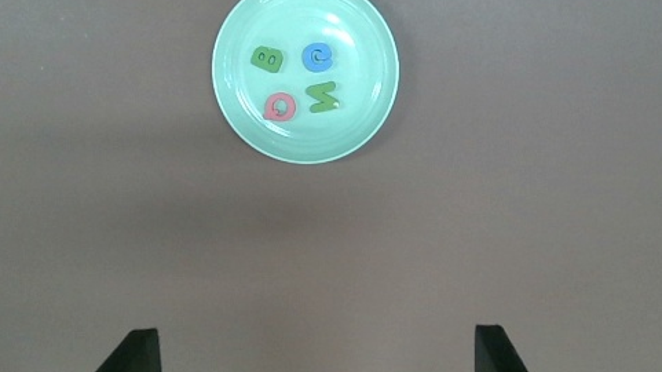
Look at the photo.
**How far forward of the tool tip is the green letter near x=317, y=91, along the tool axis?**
43.5 centimetres

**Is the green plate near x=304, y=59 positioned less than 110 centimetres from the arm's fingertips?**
Yes

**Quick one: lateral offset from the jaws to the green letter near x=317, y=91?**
Left by 2.4 centimetres

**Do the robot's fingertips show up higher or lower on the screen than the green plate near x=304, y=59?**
Lower

